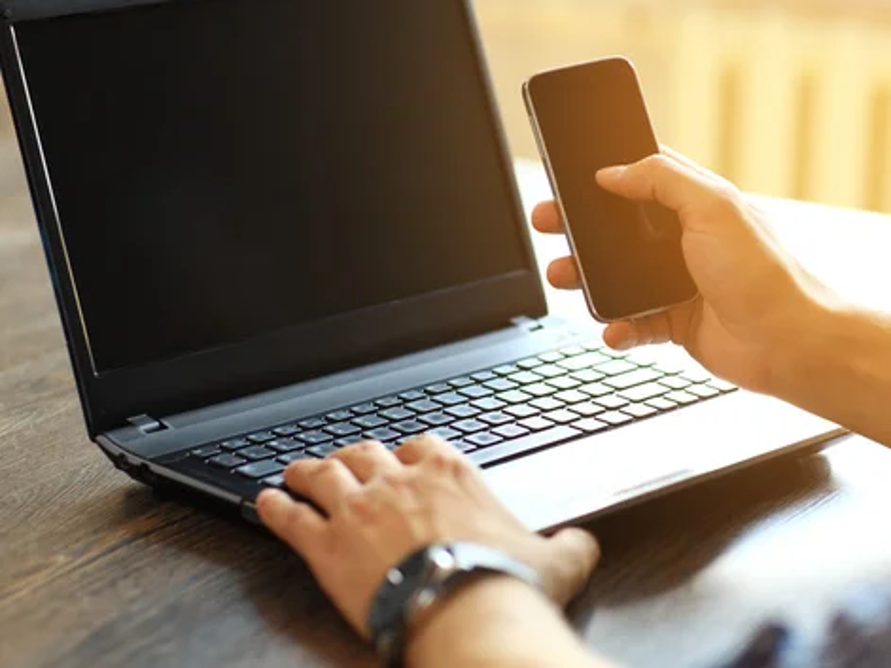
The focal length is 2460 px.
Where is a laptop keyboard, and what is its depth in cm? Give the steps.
Location: (483, 413)
Edges: (192, 455), (733, 386)
Apparent size = √((733 − 192)² + (455 − 386)²) = 545 px
Actual size ≈ 32.4 cm
Depth = focal length × actual size ÷ apparent size = 2460 × 32.4 ÷ 545 = 146.2 cm
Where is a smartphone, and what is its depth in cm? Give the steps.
Location: (594, 214)
Edges: (570, 67), (646, 315)
Apparent size = √((646 − 570)² + (315 − 67)²) = 259 px
Actual size ≈ 15.5 cm
Depth = focal length × actual size ÷ apparent size = 2460 × 15.5 ÷ 259 = 147.2 cm
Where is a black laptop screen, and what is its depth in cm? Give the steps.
Location: (267, 159)
Edges: (52, 186), (494, 133)
Apparent size = √((494 − 52)² + (186 − 133)²) = 445 px
Actual size ≈ 27.9 cm
Depth = focal length × actual size ÷ apparent size = 2460 × 27.9 ÷ 445 = 154.2 cm
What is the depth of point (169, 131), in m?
1.500
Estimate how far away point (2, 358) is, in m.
1.639
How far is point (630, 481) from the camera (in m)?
1.350
